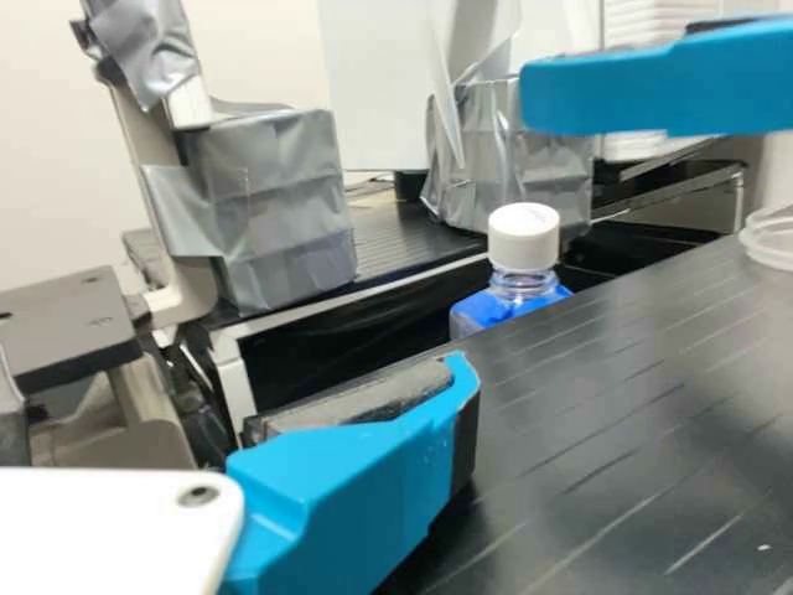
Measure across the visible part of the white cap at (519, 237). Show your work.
True size ~ 3.9 cm
Edges: (488, 237), (558, 237)
Apparent size = 558 - 488 = 70 px
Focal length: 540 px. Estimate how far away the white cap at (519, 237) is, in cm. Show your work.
Distance from the camera = focal length * true size / apparent size = 540 * 3.9 / 70 = 30.1 cm
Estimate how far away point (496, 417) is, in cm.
19.5
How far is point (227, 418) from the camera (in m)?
0.357
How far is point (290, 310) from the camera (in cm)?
34.7
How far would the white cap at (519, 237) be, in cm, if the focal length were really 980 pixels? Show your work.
Distance from the camera = focal length * true size / apparent size = 980 * 3.9 / 70 = 54.6 cm
